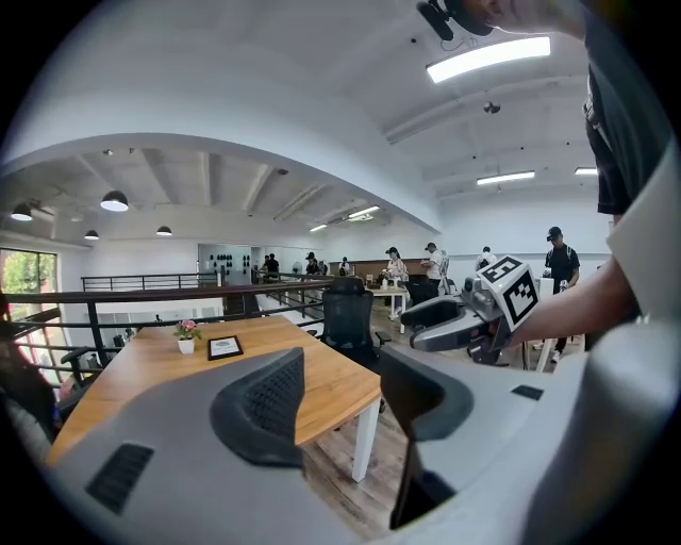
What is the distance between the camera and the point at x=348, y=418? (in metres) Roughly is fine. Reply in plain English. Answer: 0.3 m, roughly.
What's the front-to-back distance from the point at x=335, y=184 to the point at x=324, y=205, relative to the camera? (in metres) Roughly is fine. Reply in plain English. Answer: Just about 3.4 m.
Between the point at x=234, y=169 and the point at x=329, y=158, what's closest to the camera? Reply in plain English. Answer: I'd say the point at x=329, y=158.
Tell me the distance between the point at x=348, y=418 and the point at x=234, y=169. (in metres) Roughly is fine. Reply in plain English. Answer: I get 4.9 m.
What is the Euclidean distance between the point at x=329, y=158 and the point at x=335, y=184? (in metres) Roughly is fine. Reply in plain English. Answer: Around 0.3 m, point to point.
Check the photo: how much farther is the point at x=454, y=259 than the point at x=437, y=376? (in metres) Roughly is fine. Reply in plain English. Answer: Around 3.6 m deeper.
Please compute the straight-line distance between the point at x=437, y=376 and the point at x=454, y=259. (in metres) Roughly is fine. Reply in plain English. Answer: It comes to 4.7 m.
